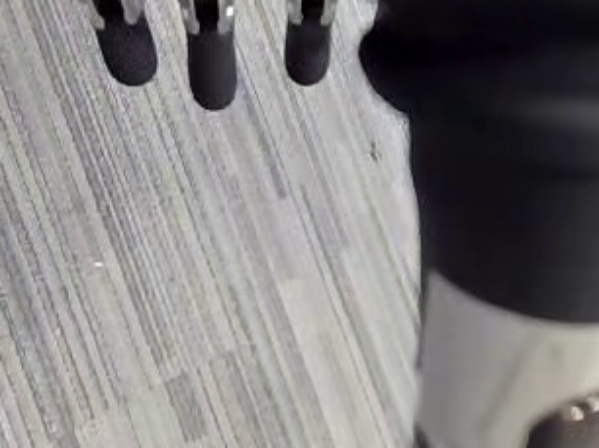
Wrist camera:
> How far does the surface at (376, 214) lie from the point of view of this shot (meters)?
approximately 0.854 meters
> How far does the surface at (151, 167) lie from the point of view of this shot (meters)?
approximately 0.648 meters
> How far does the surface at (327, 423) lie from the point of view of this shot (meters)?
approximately 0.758 meters
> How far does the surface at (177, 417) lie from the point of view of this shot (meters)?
approximately 0.639 meters
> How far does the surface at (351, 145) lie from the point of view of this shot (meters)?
approximately 0.839 meters
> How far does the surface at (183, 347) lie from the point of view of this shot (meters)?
approximately 0.650 meters
